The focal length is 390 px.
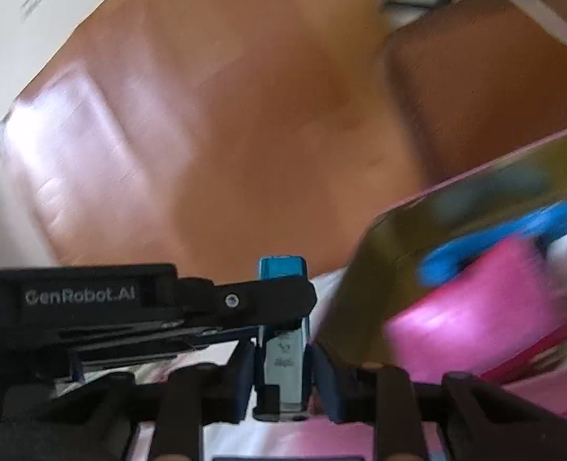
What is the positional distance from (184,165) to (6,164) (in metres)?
0.492

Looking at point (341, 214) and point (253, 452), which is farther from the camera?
point (341, 214)

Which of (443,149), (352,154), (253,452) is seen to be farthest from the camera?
(352,154)

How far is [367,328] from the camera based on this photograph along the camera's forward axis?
0.313m

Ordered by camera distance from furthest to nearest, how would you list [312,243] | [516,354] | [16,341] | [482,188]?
[312,243]
[482,188]
[516,354]
[16,341]

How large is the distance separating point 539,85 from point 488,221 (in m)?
0.181

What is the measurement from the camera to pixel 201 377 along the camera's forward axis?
0.091 m

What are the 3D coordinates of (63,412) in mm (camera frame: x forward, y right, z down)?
(69, -48, 38)

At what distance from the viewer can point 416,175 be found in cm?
47.3

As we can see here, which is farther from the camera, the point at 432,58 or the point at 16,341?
the point at 432,58

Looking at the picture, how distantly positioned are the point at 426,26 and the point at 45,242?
794mm

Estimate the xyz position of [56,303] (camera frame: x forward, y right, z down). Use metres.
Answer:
(0.094, -0.062, 0.019)

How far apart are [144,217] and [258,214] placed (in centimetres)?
19.6

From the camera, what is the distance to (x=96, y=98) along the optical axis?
1.835 feet

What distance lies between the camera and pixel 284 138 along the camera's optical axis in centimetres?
50.2

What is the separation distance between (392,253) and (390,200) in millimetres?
96

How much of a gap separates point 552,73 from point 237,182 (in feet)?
1.438

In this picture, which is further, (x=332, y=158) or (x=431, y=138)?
(x=332, y=158)

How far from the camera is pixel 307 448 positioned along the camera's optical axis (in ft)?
0.562

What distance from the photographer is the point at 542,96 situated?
14.65 inches

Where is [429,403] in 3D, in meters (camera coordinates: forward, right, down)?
(0.082, 0.035, 0.041)

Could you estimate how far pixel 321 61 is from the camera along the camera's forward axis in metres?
0.450

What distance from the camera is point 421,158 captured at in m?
0.455
